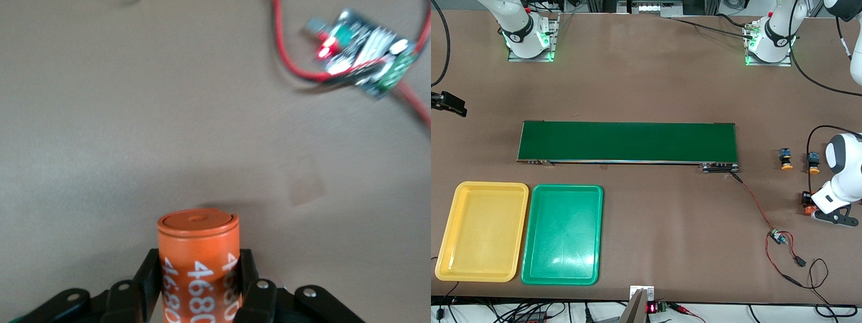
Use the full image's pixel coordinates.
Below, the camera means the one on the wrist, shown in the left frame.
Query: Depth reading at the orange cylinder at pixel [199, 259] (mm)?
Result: 128 millimetres
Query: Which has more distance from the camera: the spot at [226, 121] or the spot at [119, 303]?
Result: The spot at [226, 121]
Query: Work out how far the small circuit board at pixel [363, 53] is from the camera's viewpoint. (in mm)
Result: 156 millimetres
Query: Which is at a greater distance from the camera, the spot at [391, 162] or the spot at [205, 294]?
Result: The spot at [391, 162]
